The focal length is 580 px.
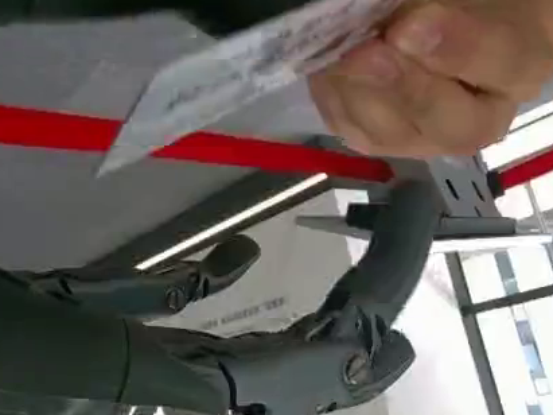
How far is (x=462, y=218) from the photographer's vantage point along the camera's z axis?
3.327ft

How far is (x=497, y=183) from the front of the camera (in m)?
1.320

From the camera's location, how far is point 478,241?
0.995 meters

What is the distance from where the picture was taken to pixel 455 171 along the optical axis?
1159 millimetres
